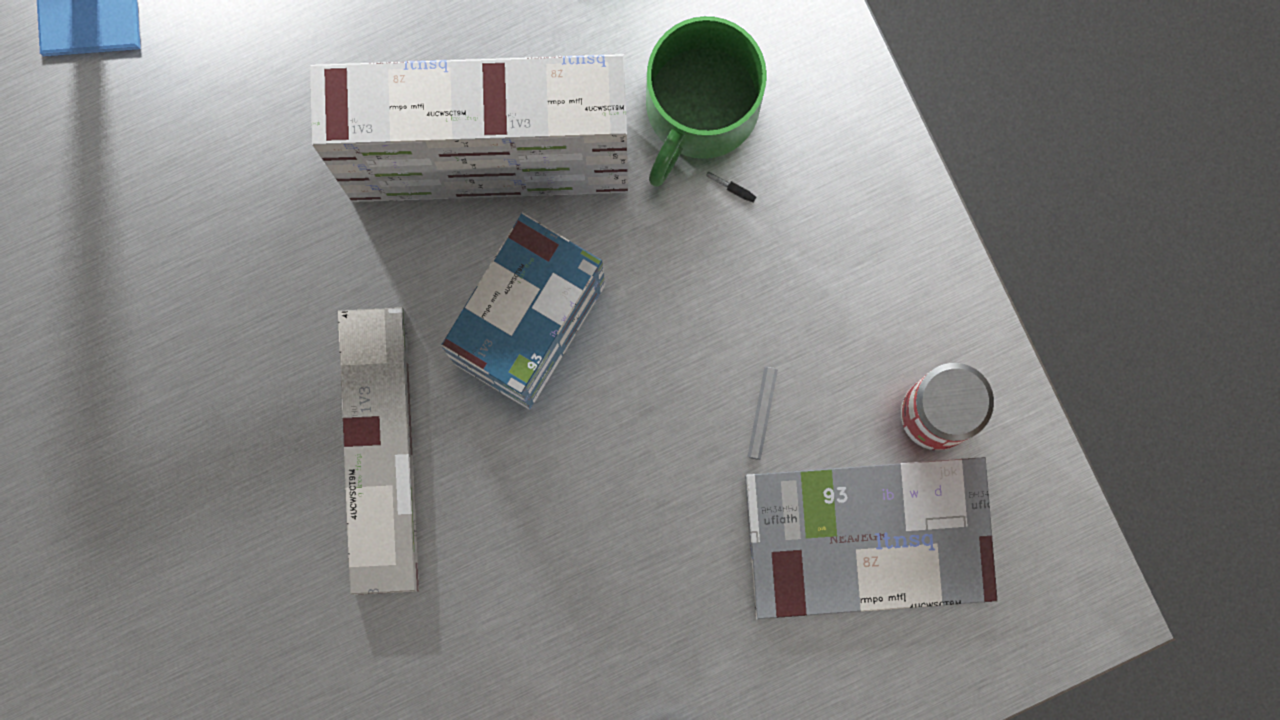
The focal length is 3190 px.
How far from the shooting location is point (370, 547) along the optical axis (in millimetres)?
2246

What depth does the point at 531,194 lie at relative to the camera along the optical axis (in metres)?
2.296

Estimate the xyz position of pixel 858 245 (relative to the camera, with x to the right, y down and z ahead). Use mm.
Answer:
(158, -83, 2303)

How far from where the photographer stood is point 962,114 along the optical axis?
3.030 m

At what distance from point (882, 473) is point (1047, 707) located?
2.585 feet

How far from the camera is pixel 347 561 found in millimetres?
2284

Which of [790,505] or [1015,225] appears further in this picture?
[1015,225]

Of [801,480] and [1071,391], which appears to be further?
[1071,391]

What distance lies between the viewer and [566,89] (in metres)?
2.026

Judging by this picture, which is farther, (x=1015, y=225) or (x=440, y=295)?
(x=1015, y=225)

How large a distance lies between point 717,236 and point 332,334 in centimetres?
28.6

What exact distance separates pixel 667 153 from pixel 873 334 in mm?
214

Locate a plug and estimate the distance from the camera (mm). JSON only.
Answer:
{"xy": [733, 188], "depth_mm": 2298}

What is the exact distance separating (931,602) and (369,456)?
411 millimetres

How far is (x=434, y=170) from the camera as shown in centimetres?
215.7

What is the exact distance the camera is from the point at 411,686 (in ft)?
7.471

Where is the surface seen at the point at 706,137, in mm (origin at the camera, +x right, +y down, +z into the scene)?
(46, -154, 2205)

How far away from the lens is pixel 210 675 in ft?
7.473
